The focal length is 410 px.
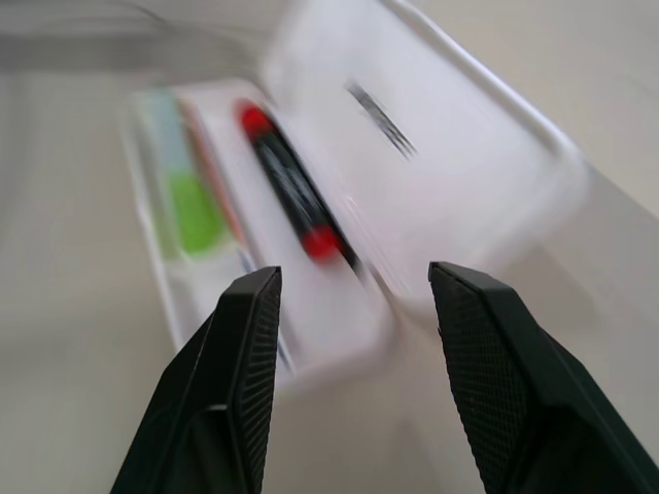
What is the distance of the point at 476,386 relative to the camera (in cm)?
7.5

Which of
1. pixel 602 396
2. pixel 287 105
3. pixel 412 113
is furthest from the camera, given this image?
pixel 287 105

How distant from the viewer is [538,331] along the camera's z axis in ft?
0.217

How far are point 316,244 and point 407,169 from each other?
2.21 inches

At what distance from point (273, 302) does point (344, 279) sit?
4.28 inches

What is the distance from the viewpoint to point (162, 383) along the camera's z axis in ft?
0.207

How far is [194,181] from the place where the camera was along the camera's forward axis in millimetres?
229

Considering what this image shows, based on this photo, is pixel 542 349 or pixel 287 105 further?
pixel 287 105

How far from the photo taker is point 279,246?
0.677ft

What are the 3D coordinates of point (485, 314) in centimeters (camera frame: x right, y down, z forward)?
(2.8, 1.2, 7.1)

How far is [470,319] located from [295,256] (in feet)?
0.436

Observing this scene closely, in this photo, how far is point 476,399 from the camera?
0.245ft

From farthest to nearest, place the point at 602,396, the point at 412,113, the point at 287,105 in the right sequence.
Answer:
the point at 287,105 > the point at 412,113 > the point at 602,396

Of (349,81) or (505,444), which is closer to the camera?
(505,444)

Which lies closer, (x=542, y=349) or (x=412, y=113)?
(x=542, y=349)

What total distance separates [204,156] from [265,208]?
5.5 centimetres

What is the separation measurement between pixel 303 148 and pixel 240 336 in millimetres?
185

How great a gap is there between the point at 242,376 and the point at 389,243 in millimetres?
147

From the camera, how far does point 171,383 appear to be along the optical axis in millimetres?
63

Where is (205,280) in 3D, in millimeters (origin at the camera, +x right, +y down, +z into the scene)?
(-56, 17, 193)

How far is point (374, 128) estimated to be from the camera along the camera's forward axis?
206 mm

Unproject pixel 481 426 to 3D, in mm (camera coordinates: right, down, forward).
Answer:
(29, 33, 73)

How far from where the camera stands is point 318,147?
9.11 inches
